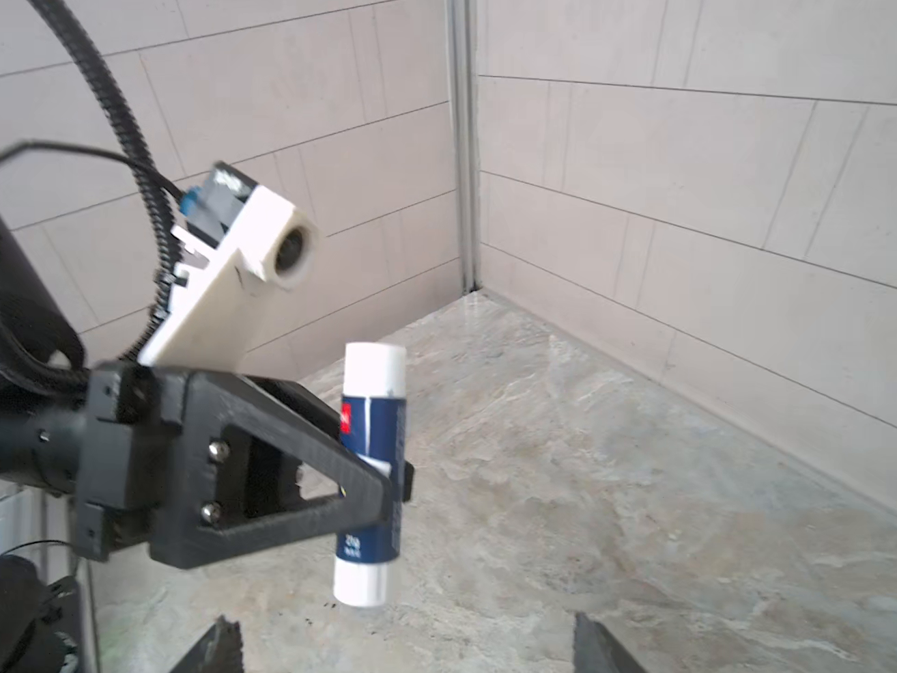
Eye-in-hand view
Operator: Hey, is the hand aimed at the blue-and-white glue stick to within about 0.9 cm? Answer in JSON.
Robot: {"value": false}
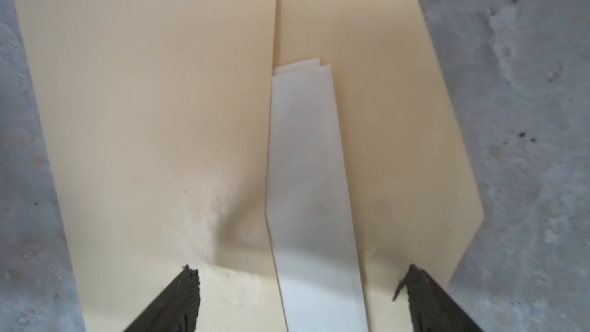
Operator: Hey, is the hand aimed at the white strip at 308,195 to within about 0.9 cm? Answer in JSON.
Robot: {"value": false}
